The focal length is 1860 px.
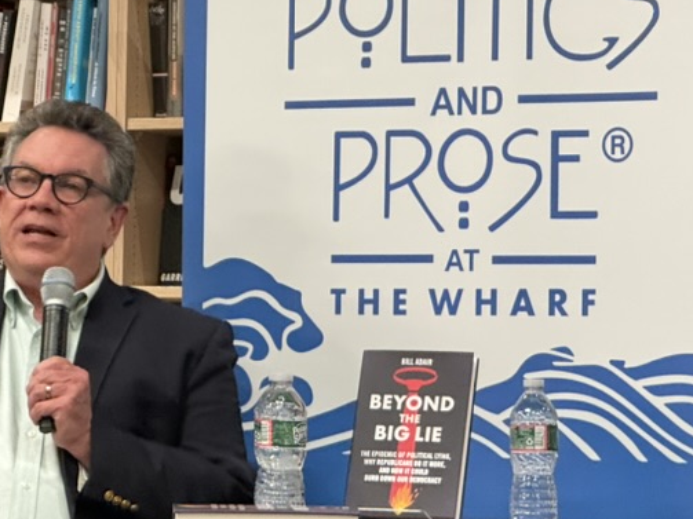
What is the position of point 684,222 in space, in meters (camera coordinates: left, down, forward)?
(-0.57, -0.06, 3.11)

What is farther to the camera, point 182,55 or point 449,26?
point 182,55

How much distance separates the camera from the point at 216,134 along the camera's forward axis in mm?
3455

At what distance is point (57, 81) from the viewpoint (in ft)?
13.7

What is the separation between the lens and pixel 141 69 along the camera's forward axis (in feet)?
13.3

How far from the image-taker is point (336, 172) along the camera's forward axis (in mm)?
3352

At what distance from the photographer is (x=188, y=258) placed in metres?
3.47

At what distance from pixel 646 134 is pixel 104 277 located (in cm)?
97

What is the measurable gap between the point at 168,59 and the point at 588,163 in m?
1.20

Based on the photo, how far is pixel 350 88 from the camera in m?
3.35

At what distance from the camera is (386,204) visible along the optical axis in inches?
130

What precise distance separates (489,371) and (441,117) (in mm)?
455

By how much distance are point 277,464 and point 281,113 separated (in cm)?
67

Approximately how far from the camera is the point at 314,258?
11.0 ft

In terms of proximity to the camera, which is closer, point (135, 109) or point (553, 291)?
point (553, 291)

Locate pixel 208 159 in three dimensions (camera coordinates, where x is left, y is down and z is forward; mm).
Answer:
(252, -184, 3458)

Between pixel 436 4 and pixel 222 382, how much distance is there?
30.2 inches

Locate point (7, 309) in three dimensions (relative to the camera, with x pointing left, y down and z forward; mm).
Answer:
(577, 86, 3216)

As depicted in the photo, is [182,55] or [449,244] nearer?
[449,244]

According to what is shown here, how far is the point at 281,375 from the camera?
336 cm

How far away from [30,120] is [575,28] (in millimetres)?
956
